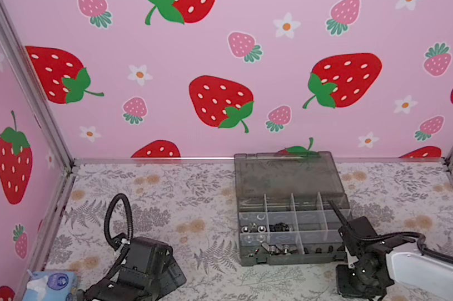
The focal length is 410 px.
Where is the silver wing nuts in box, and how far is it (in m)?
(274, 250), 1.020 m
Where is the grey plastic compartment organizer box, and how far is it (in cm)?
(290, 205), 112.3 cm
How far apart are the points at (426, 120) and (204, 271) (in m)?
0.764
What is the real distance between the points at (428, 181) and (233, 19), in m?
0.723
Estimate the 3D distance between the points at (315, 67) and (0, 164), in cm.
79.9
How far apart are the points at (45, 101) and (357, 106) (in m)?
0.849
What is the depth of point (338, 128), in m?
1.188
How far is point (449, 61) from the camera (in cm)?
102.5
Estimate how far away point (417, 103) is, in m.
1.127
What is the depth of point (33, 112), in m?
1.081
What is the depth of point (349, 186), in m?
1.174
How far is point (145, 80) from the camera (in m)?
1.066
